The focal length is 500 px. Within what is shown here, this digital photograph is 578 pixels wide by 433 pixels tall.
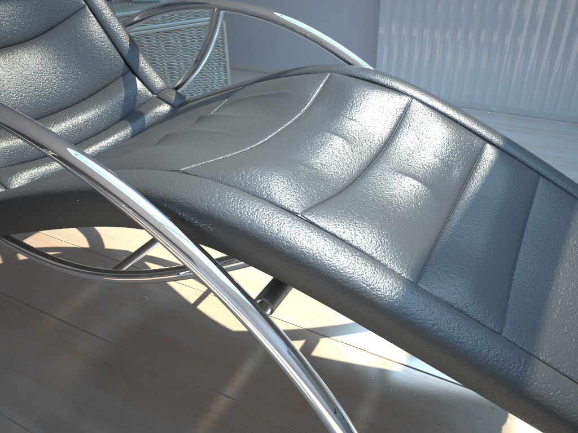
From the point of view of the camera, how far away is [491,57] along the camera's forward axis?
2.29 meters

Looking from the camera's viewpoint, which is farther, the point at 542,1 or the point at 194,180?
the point at 542,1

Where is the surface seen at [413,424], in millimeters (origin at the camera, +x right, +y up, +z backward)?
(246, -412, -989)

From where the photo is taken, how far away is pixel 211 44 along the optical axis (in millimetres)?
1388

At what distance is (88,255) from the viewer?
4.92 ft

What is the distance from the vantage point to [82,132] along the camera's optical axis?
1.28 m

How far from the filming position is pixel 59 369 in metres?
1.13

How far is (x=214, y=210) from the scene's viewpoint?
660mm

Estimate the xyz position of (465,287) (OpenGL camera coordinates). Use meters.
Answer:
(0.24, -0.10, -0.69)

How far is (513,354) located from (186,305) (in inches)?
34.3

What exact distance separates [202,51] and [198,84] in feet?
3.39

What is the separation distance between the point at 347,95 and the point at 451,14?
1532 millimetres

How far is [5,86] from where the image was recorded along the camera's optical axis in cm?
118

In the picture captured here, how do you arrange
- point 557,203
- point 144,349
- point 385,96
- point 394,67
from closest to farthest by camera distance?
1. point 557,203
2. point 385,96
3. point 144,349
4. point 394,67

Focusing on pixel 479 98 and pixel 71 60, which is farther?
pixel 479 98

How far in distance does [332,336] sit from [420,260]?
0.53 m

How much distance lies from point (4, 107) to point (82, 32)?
766 mm

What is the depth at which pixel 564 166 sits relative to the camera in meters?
1.91

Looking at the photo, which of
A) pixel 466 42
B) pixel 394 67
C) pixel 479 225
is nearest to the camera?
pixel 479 225

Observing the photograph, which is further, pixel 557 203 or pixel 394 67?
pixel 394 67

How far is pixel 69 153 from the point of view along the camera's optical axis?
2.18 ft

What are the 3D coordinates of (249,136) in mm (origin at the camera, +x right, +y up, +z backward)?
(-73, 150, -935)

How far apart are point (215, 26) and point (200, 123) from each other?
421 mm
